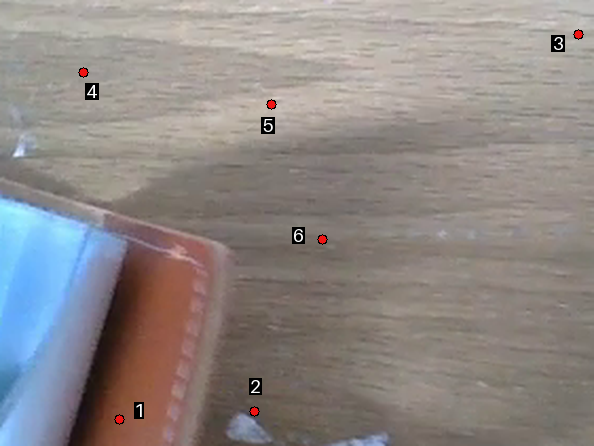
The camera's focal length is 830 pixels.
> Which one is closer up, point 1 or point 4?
Point 1
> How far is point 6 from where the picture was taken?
163 millimeters
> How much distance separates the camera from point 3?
155 millimeters
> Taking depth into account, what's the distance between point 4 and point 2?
84 millimeters
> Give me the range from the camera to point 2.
160 millimeters
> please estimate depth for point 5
172 millimeters
